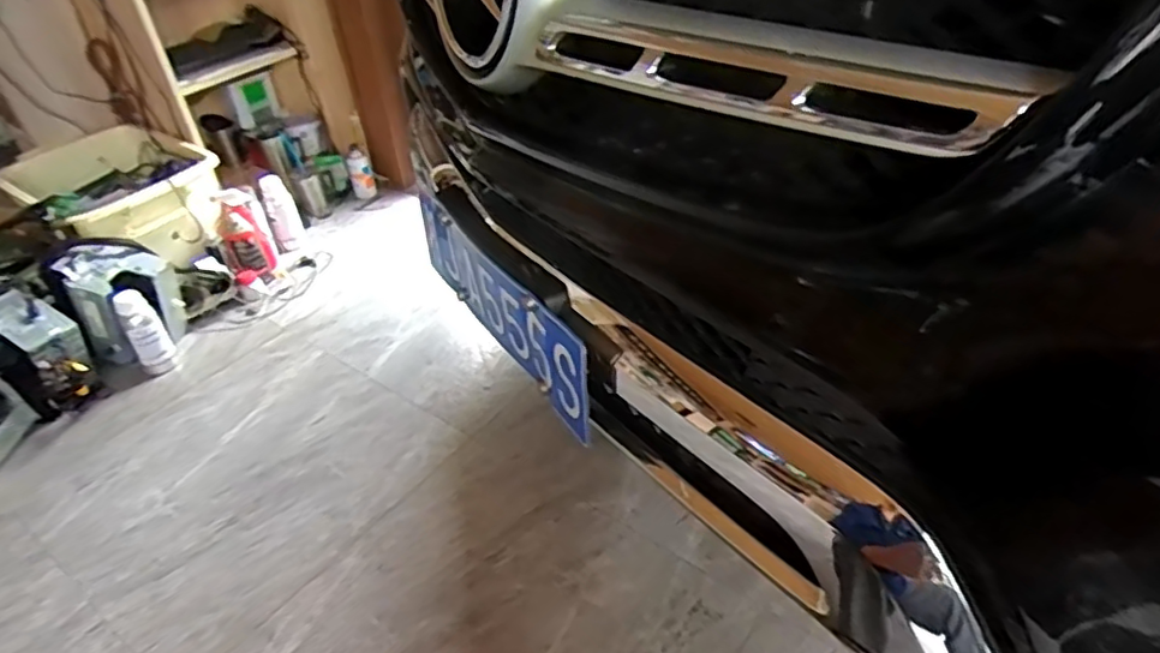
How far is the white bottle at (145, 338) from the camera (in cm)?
150.3
